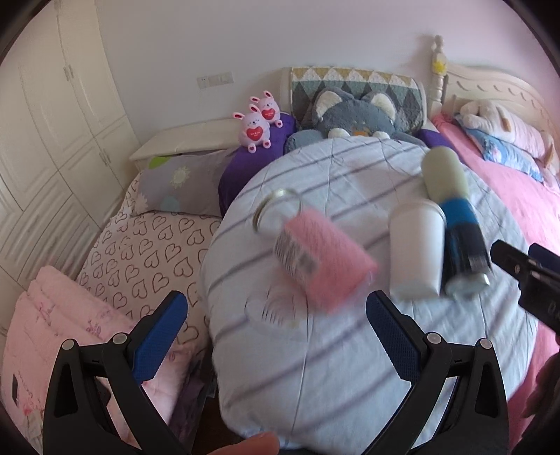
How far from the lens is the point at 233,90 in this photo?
111.0cm

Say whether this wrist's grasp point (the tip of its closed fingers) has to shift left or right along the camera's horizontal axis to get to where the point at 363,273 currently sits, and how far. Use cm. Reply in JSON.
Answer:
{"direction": "right", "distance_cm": 6.8}

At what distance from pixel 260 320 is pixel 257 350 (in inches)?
1.22

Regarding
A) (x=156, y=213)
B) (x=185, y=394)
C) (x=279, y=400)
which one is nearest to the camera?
(x=279, y=400)

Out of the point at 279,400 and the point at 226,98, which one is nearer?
the point at 279,400

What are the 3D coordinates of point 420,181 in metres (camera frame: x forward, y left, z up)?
(0.308, -0.254, 0.087)

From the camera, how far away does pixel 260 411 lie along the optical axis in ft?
0.500

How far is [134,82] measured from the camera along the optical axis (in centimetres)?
108.7

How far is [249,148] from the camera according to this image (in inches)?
27.11

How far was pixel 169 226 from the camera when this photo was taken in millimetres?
933

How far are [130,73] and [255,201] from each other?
1.727 meters

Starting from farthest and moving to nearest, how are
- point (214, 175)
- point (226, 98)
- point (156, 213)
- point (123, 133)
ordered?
point (123, 133) > point (226, 98) > point (156, 213) > point (214, 175)

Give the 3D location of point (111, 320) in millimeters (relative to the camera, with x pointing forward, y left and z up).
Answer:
(466, 489, -268)

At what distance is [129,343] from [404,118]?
1132 millimetres

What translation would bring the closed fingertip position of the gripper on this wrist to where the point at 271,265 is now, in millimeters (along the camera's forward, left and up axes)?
(109, 4, -4)

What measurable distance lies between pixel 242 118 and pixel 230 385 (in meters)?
0.734

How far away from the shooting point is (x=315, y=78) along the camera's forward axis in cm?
82.8

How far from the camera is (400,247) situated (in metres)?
0.182

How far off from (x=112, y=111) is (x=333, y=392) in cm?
205.9

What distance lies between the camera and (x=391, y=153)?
14.56 inches

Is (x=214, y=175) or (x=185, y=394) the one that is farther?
(x=214, y=175)

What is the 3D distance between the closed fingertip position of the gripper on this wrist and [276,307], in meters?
0.086

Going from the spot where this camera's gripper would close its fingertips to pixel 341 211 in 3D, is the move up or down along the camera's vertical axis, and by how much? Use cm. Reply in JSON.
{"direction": "up", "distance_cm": 6.1}

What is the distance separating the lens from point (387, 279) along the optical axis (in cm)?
20.8

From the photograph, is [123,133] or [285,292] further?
[123,133]

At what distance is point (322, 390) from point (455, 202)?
25.4 cm

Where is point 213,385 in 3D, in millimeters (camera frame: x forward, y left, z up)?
(708, 259, -646)
